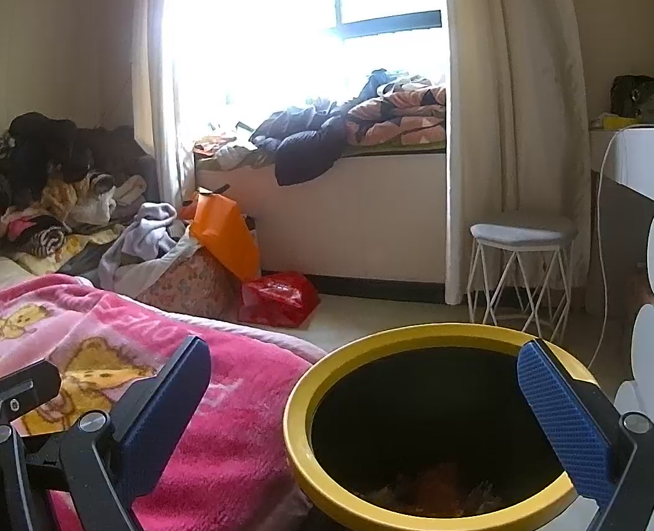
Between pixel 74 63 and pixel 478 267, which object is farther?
pixel 74 63

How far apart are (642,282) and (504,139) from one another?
67.8cm

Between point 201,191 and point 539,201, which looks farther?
point 201,191

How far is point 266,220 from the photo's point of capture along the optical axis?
1839 mm

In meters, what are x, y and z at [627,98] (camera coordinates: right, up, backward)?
(0.981, 0.540, -0.869)

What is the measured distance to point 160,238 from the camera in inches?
60.79

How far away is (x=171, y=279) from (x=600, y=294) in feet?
5.616

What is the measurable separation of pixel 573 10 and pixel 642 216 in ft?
2.545

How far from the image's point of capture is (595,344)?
1.053 meters

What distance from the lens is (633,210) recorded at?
100.9 centimetres

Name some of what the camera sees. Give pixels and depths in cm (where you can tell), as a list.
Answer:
- orange bag (224, 236): 162.3 cm
- red bag (278, 295): 162.2 cm
- yellow-rimmed black trash bin (367, 501)
- white wire stool (520, 263)

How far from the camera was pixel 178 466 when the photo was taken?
0.276 metres

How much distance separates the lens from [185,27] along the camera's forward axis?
173.9 cm

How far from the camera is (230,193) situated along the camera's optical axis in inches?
74.38

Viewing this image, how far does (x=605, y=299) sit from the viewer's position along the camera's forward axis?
1.140m

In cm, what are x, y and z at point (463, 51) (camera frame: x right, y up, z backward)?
(43.6, 69.6, -104.3)

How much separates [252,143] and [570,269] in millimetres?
1539
